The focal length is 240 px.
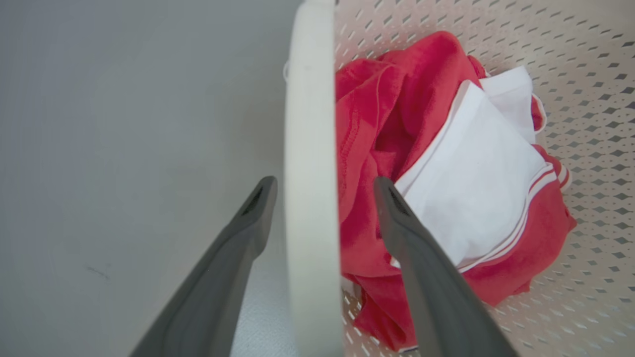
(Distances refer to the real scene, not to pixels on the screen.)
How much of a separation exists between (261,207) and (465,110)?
113mm

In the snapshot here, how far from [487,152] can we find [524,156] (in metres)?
0.038

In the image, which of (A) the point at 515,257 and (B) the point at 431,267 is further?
(A) the point at 515,257

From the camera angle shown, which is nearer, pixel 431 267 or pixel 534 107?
pixel 431 267

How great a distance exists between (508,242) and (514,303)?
65mm

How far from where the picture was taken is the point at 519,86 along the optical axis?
6.69 inches

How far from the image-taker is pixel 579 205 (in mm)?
184

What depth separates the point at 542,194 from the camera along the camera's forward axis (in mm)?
163

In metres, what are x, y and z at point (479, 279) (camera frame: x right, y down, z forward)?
(0.107, 0.071, 0.155)

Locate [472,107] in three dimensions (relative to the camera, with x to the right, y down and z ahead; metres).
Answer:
(0.082, -0.033, 0.125)

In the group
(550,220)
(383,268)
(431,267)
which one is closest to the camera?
(431,267)

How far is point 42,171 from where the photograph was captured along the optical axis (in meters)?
0.176

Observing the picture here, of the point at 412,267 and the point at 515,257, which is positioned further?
the point at 515,257

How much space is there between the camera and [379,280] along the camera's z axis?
0.122 metres

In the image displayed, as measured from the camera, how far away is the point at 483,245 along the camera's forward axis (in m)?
0.143

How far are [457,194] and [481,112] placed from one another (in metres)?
0.046

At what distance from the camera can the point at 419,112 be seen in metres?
0.126

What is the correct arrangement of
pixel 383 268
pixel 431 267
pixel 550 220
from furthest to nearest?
pixel 550 220 → pixel 383 268 → pixel 431 267

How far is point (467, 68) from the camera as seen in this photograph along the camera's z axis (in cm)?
12.8

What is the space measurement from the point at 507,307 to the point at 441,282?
0.173m

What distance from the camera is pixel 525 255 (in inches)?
6.23

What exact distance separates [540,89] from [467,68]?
0.388 ft

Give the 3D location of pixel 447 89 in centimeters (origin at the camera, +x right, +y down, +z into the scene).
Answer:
(6.7, -4.1, 12.1)
